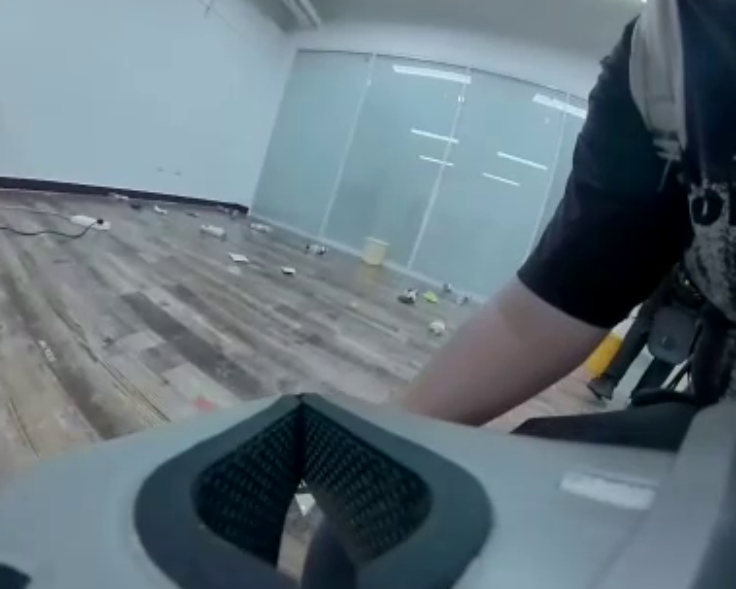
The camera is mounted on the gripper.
[INFO] proximity winner pixel [253, 70] vs pixel [32, 378]: pixel [32, 378]
[INFO] proximity winner pixel [447, 205] vs pixel [47, 43]: pixel [47, 43]
[INFO] proximity winner pixel [173, 201] vs pixel [177, 409]: pixel [177, 409]
